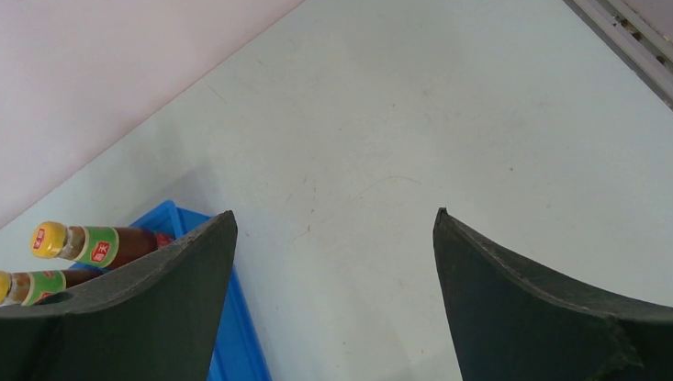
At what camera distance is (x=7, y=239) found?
70.8 cm

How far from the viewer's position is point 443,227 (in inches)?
5.47

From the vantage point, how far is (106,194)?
24.82 inches

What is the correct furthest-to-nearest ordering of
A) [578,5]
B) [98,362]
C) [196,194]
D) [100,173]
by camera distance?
[100,173] > [196,194] > [578,5] > [98,362]

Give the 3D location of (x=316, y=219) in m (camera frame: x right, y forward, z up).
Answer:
(-0.024, 0.470, -0.034)

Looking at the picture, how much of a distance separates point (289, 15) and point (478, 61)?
0.283m

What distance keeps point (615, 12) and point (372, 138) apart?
0.305m

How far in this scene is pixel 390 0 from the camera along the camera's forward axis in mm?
503

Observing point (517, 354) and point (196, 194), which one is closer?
point (517, 354)

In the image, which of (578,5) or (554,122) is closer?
(554,122)

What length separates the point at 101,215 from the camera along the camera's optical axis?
62.4 cm

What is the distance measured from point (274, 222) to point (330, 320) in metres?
0.138

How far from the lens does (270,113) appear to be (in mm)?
537

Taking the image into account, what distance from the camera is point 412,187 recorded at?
0.432m

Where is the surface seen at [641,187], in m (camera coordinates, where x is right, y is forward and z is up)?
(0.271, 0.348, 0.002)

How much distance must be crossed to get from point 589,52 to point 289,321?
16.78 inches

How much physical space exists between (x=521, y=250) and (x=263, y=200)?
303 millimetres

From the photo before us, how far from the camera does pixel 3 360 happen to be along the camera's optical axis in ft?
0.162

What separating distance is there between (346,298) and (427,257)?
98mm

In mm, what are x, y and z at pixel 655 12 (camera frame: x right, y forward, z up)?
(331, 401, 185)

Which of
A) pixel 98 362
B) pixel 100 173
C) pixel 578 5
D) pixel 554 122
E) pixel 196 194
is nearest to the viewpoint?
pixel 98 362

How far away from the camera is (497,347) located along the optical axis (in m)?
0.094

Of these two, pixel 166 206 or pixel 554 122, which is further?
pixel 166 206
